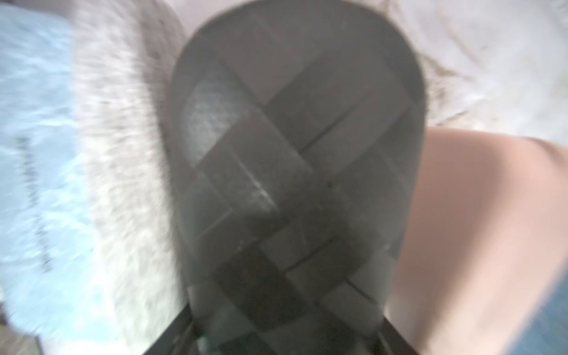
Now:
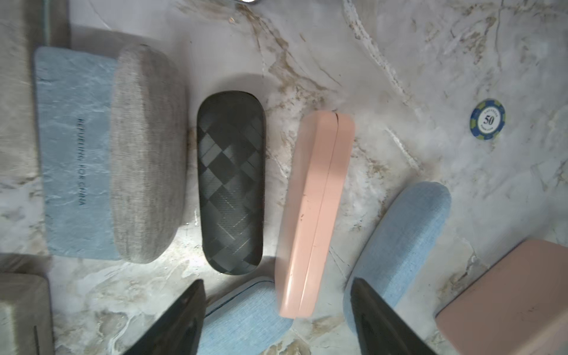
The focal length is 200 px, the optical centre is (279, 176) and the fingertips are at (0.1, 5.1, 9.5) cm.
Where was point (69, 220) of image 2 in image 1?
[33, 291]
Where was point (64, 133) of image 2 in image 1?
[2, 161]
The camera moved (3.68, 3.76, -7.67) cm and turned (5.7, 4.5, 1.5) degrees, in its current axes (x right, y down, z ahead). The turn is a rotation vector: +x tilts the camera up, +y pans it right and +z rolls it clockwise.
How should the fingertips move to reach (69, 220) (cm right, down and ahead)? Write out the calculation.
Match in image 1: (33, 291)
Lens distortion: small
Corrected for the turn = (33, 291) rotated by (-5.7, -4.5, -1.5) degrees = (-28, 343)
Disparity in y = 343 − 220 = 123 px
Pixels from centre = 343 − 176 = 167 px
Depth = (focal length × move down − pixels from centre × move ahead) ÷ disparity = (200 × 3.76 − 167 × (-7.67)) ÷ 123 = (752 − (-1280.89)) ÷ 123 = 2032.89 ÷ 123 = 16.5 cm
Right of the camera ≈ -17.4 cm
Down from the camera ≈ 3.4 cm
Offset = (right, down, depth) − fingertips = (-17.4, 3.4, 16.5) − (0.1, 5.1, 9.5) = (-17.5, -1.7, 7.0) cm
Is that point where the fingertips would close? no
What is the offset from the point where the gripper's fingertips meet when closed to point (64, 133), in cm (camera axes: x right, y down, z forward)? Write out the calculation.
Match in image 1: (2, 161)
Lens distortion: small
Corrected for the turn = (2, 161) rotated by (-5.7, -4.5, -1.5) degrees = (-49, 189)
Disparity in x = -49 − 64 = -113 px
Pixels from centre = -49 − 279 = -328 px
Depth = (focal length × move right − pixels from centre × move ahead) ÷ disparity = (200 × 3.68 − (-328) × (-7.67)) ÷ (-113) = (736 − 2515.76) ÷ (-113) = -1779.76 ÷ (-113) = 15.8 cm
Right of the camera ≈ -17.1 cm
Down from the camera ≈ -3.2 cm
Offset = (right, down, depth) − fingertips = (-17.1, -3.2, 15.8) − (0.1, 5.1, 9.5) = (-17.2, -8.3, 6.3) cm
Is that point where the fingertips would close? no
